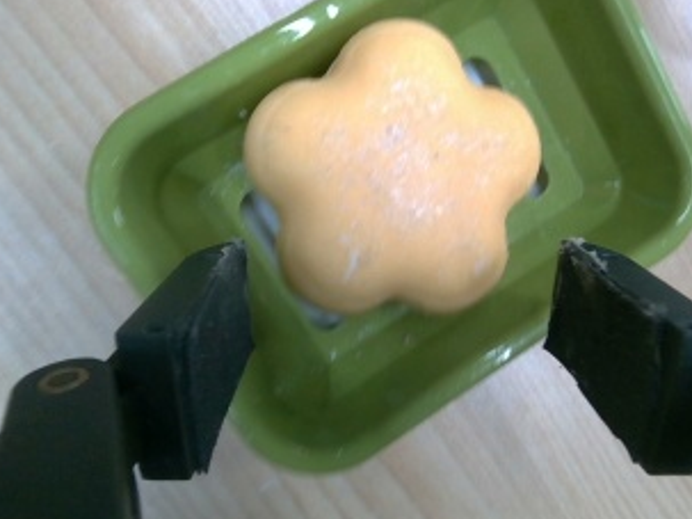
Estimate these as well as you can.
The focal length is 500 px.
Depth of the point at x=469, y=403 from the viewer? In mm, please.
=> 153 millimetres
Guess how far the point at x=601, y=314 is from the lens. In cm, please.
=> 7.7 centimetres
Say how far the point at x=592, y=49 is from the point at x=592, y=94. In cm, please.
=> 1.1 centimetres
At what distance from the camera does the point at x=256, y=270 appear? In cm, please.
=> 12.0 centimetres
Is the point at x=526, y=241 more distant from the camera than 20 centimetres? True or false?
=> false
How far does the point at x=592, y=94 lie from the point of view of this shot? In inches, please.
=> 4.5 inches
